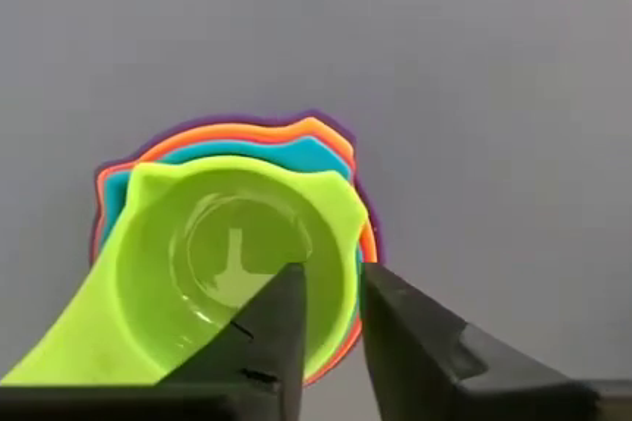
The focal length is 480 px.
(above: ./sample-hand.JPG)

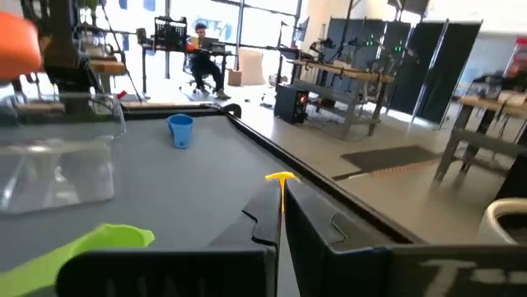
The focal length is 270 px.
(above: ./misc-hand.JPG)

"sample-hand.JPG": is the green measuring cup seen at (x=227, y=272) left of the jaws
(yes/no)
Yes
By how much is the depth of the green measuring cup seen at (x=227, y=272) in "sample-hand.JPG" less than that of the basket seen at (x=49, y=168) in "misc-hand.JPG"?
0.209 metres
